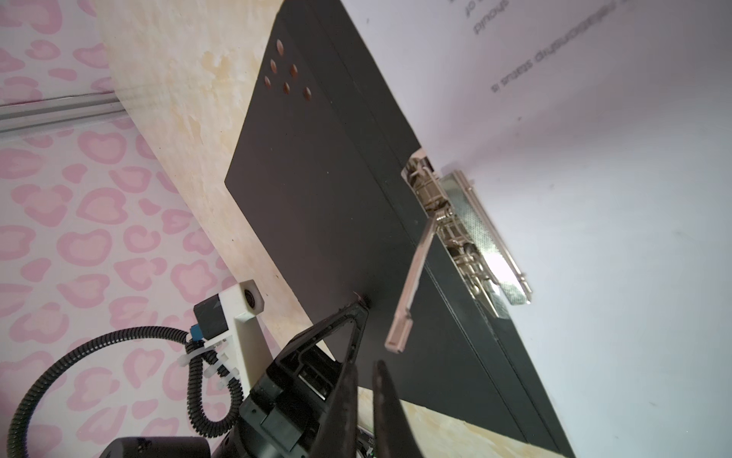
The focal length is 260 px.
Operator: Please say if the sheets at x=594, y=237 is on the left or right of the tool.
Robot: Hmm, right.
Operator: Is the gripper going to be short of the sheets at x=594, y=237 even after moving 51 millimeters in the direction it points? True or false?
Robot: False
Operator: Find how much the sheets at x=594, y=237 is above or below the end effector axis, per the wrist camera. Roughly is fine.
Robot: Approximately 41 millimeters up.
